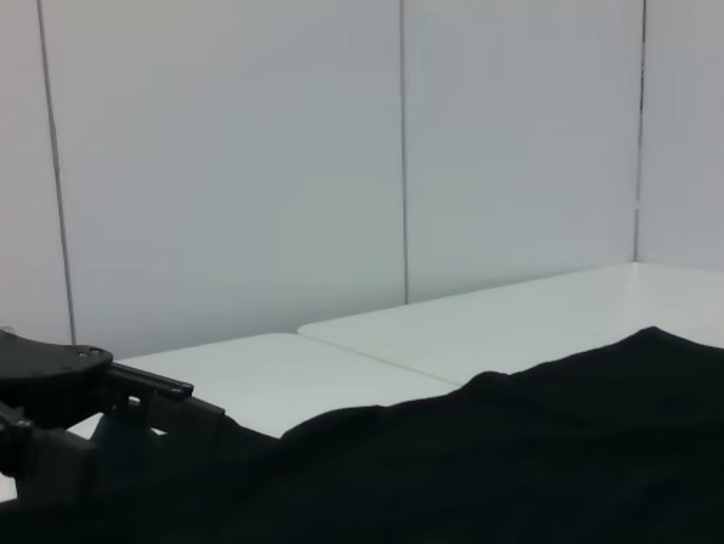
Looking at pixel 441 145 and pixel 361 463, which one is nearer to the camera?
pixel 361 463

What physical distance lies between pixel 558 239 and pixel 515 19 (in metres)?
0.305

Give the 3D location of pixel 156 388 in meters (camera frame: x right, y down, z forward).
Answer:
(-0.093, 0.053, 0.393)

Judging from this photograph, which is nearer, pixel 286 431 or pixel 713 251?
pixel 286 431

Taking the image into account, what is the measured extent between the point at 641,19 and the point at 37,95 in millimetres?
821

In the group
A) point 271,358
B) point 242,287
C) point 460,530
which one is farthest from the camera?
point 242,287

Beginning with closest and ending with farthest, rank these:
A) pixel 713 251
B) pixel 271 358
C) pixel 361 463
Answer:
pixel 361 463, pixel 271 358, pixel 713 251

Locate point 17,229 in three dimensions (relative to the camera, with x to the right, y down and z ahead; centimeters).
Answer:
(-33.9, -4.2, 85.3)

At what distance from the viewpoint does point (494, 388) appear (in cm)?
69.0

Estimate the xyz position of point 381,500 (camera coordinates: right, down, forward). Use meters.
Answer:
(0.011, 0.132, 0.499)

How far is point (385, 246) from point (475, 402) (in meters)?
0.427

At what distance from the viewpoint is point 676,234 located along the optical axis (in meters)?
1.239

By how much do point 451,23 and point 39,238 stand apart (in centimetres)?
54.9

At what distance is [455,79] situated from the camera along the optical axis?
3.564 ft

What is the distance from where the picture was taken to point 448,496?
1.658 ft

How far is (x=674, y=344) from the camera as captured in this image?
0.824m

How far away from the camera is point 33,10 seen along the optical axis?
2.724 feet

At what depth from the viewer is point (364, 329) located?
3.073ft

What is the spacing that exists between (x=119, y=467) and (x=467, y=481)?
21.6 cm

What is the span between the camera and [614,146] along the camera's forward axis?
124.6cm

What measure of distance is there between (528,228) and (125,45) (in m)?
0.585

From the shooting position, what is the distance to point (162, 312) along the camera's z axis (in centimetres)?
93.8

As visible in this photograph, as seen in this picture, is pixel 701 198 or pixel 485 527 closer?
pixel 485 527
